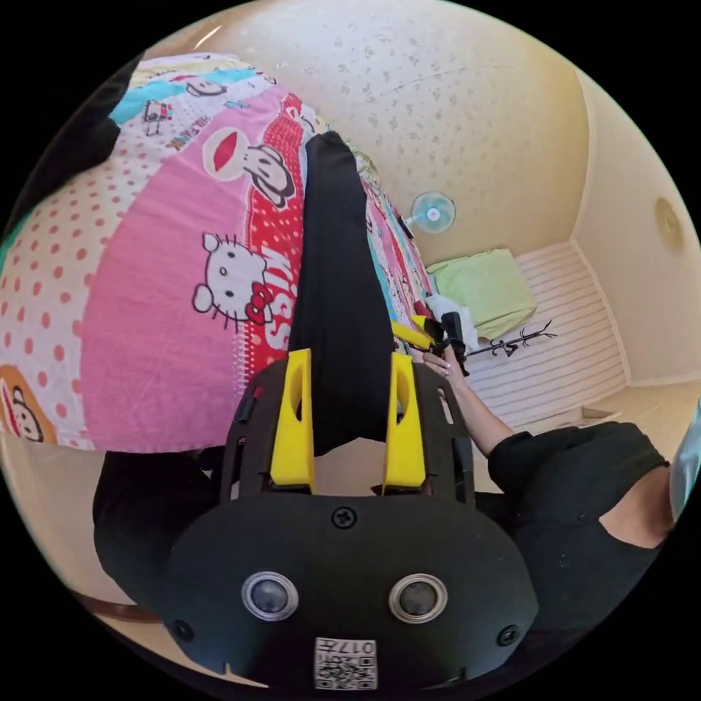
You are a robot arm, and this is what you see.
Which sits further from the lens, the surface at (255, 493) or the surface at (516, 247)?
The surface at (516, 247).

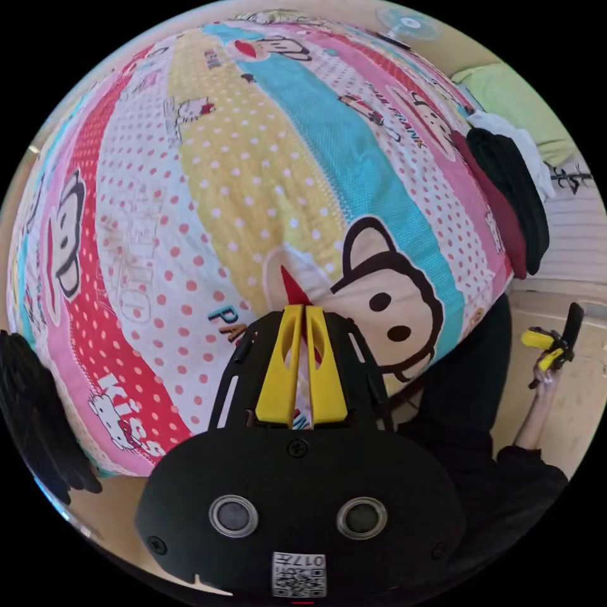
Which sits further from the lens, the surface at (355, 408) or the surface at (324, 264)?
The surface at (324, 264).

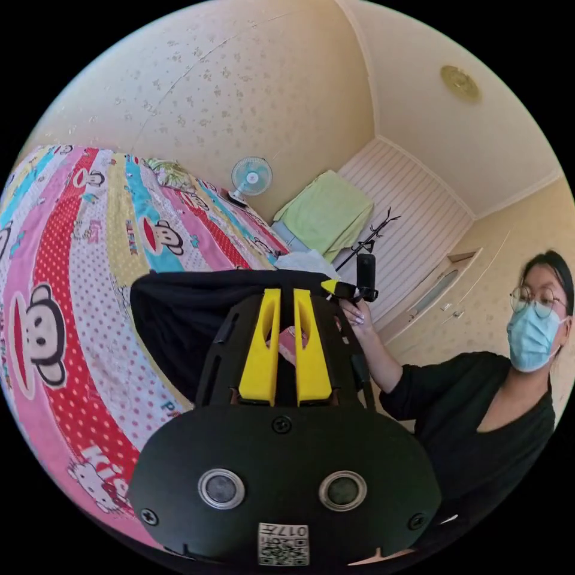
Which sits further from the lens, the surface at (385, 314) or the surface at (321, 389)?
The surface at (385, 314).

